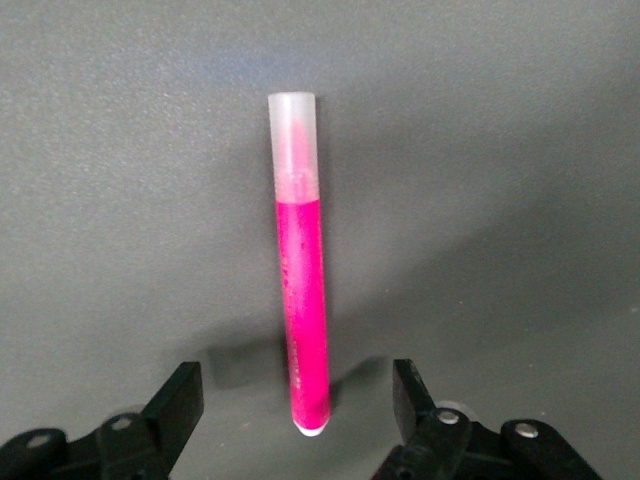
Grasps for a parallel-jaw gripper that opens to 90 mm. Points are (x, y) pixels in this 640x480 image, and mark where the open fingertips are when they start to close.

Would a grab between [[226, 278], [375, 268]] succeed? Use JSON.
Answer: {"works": true}

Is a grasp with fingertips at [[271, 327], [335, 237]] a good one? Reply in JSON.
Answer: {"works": false, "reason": "slips"}

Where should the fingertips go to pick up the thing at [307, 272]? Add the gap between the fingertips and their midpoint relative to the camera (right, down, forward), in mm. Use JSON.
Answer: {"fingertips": [[252, 280], [350, 273]], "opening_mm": 38, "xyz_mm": [-8, 13, 149]}

